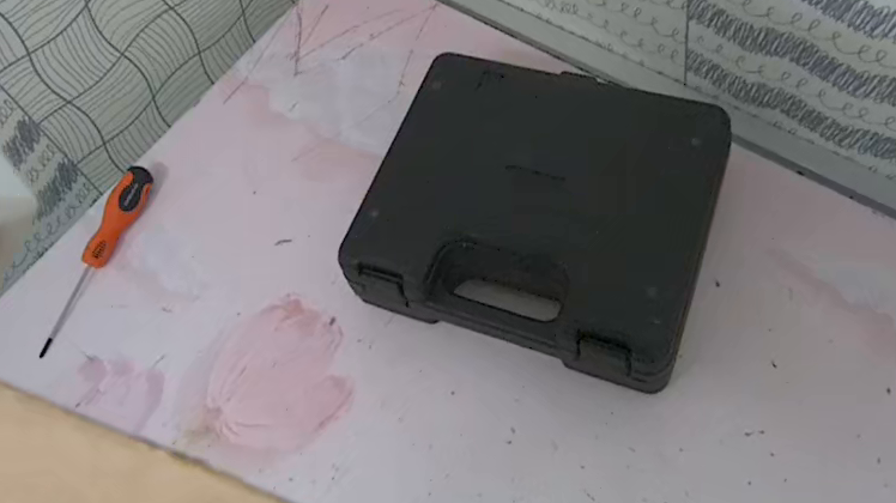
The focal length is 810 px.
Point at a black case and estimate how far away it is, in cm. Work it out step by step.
Position in the image: (548, 182)
Opposite edges: (381, 163), (701, 254)
Apparent size = √((701 − 381)² + (254 − 163)²) = 333 px
Physical size ≈ 23.0 cm
Depth = focal length × physical size ÷ apparent size = 810 × 23.0 ÷ 333 = 55.9 cm
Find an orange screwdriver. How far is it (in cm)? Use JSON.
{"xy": [132, 192], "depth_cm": 66.6}
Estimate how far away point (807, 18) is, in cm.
53.7
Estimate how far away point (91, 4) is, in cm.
66.3
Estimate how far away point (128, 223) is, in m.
0.666
